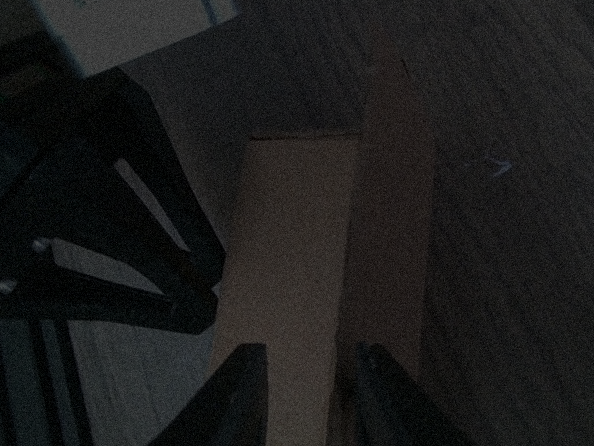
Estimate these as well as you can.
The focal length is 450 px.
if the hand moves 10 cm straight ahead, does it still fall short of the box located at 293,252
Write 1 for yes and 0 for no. 0
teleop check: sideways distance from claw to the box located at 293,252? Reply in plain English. 0.5 cm to the left, approximately.
